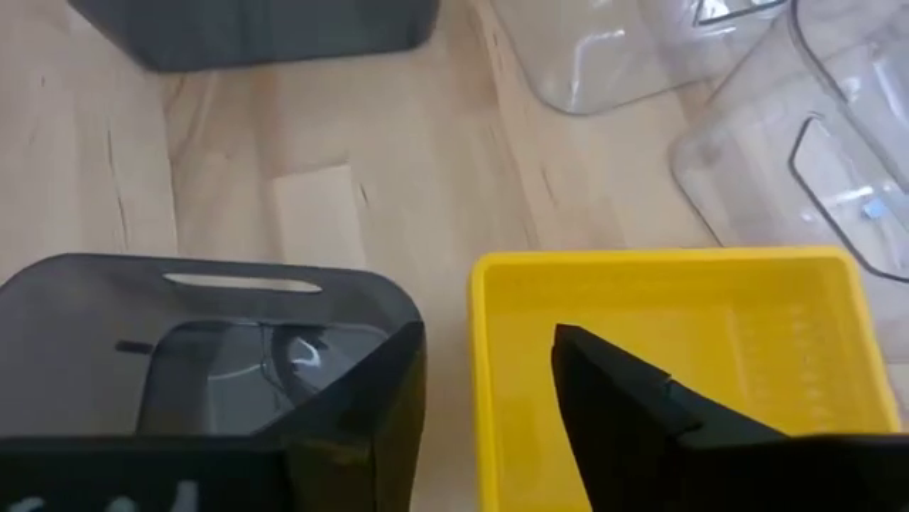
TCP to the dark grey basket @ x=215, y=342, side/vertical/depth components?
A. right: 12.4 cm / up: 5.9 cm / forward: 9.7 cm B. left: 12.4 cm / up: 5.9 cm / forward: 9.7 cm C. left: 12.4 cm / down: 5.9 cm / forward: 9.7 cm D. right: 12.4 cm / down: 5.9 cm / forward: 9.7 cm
C
